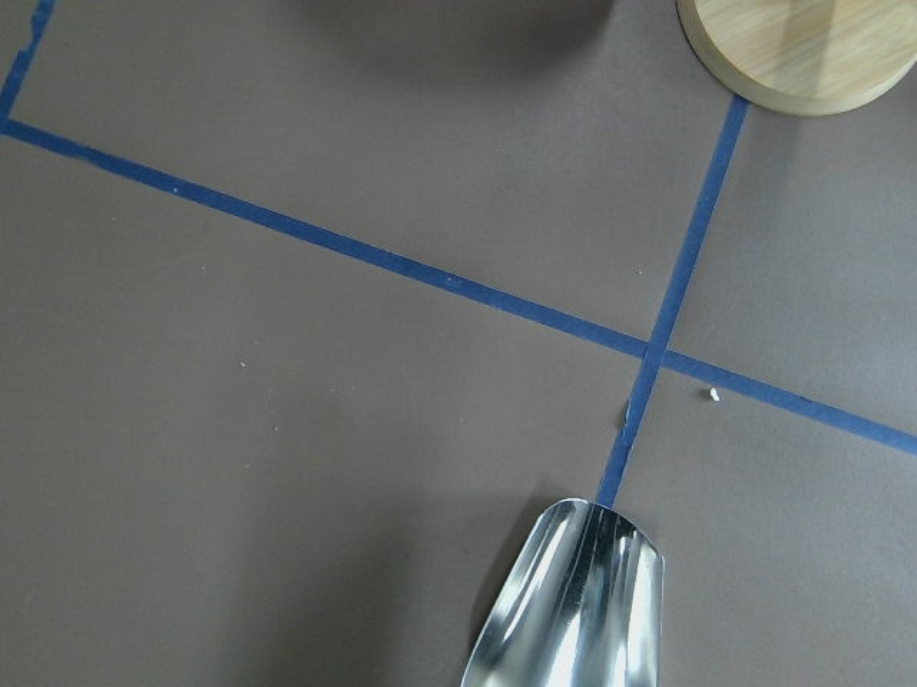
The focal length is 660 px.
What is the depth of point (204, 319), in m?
0.371
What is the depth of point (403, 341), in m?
0.371
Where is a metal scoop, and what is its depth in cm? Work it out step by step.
Position in the image: (575, 621)
Edges: (500, 593), (661, 593)
Apparent size = 661 − 500 = 161 px
Real size ≈ 8.7 cm
Distance = focal length × real size ÷ apparent size = 660 × 8.7 ÷ 161 = 35.7 cm
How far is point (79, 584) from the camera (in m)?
0.359
